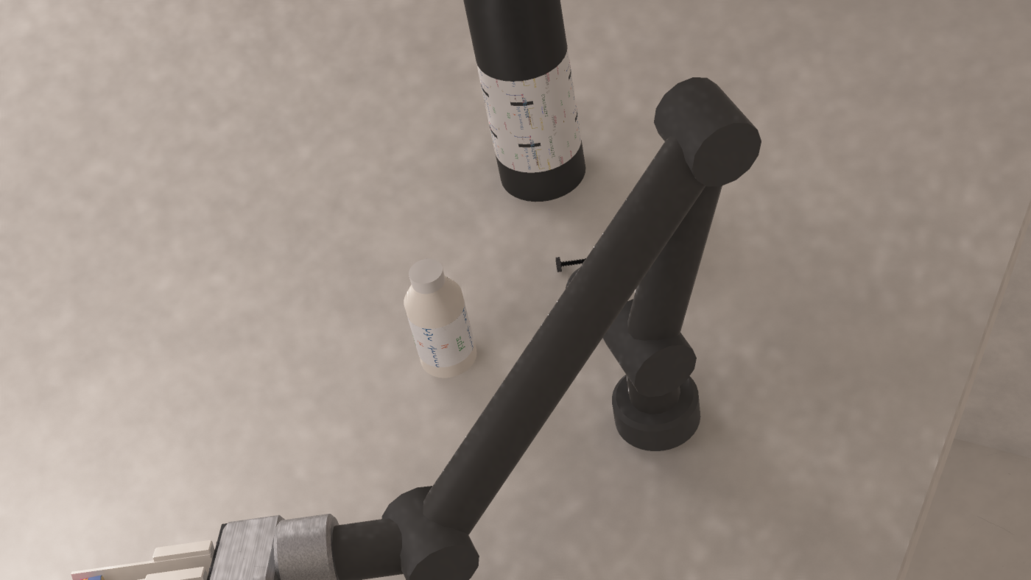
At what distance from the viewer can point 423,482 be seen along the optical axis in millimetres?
1324

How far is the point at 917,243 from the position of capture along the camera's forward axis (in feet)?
4.695

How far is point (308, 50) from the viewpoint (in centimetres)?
177.6

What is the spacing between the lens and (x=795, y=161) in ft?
5.021

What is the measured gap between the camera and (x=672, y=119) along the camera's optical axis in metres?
1.122

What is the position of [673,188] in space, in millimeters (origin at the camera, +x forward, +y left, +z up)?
(1114, -114, 74)

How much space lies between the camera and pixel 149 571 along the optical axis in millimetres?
1180

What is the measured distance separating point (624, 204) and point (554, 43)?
0.338 m

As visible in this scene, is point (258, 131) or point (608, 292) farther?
point (258, 131)

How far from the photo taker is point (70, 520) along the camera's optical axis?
4.437ft

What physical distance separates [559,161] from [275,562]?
1.785 feet

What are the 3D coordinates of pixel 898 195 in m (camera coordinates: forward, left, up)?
(1.477, -0.367, 0.091)

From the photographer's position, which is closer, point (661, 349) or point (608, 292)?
point (608, 292)

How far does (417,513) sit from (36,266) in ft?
2.094

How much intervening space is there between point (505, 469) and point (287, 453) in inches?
11.76

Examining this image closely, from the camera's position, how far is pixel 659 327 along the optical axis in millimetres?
1222

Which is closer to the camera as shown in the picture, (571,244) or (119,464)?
(119,464)
